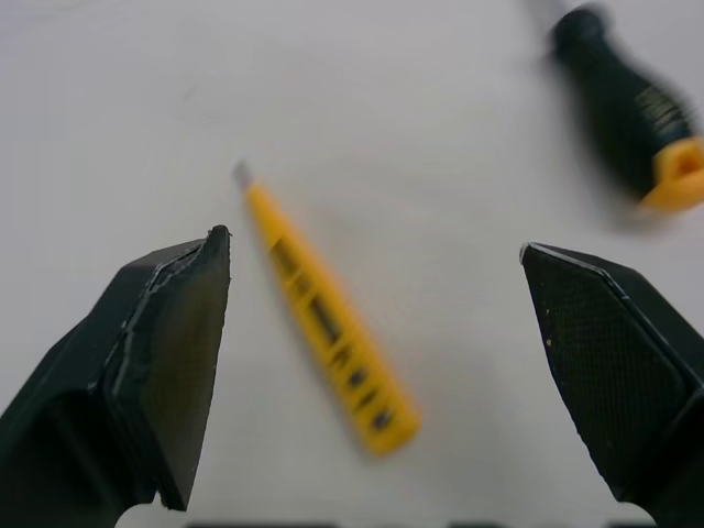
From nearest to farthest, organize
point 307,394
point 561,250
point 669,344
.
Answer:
point 669,344
point 561,250
point 307,394

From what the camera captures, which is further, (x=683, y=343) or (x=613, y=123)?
(x=613, y=123)

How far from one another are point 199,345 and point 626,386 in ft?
0.229

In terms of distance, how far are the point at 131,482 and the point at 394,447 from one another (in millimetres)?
77

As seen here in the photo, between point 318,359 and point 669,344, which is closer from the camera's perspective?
point 669,344

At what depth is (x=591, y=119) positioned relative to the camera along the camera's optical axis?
162 millimetres

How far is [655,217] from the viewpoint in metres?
0.140

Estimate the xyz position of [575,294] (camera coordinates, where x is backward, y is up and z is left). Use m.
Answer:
(-0.078, -0.006, -0.041)

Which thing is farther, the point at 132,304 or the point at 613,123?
the point at 613,123

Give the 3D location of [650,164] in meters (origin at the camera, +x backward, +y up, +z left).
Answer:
(-0.144, 0.033, -0.100)

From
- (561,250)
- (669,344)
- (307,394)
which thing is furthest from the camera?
(307,394)

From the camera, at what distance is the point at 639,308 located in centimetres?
6.4

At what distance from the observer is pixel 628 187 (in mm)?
147

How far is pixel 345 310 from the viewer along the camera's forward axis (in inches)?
5.62

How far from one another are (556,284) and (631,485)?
3.7cm

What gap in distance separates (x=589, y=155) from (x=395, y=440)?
4.77 inches

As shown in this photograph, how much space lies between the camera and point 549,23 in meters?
0.187

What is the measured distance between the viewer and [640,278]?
7.0 centimetres

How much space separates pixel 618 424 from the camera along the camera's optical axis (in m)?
0.067

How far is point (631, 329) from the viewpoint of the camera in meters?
0.063

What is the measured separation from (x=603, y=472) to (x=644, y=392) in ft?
0.062

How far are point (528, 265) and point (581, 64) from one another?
0.121m

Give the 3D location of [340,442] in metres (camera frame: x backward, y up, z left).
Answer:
(-0.129, -0.054, 0.003)
